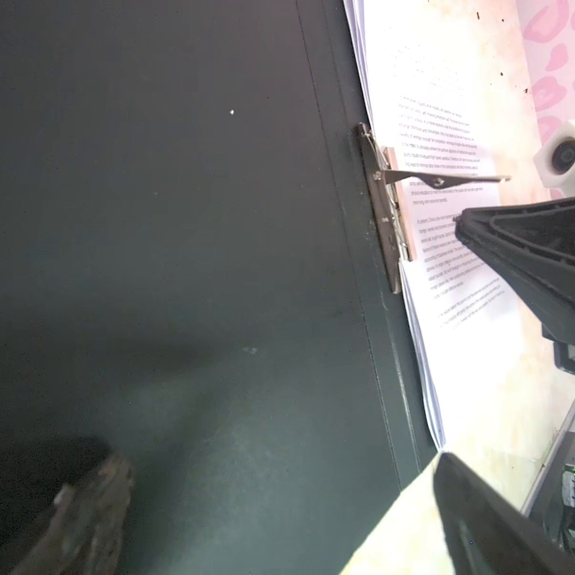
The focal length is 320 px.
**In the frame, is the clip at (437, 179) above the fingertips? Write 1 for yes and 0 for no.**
1

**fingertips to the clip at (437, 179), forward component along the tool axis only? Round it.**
approx. 19 cm

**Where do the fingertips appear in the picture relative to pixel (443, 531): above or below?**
above

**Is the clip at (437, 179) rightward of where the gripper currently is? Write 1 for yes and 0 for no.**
1

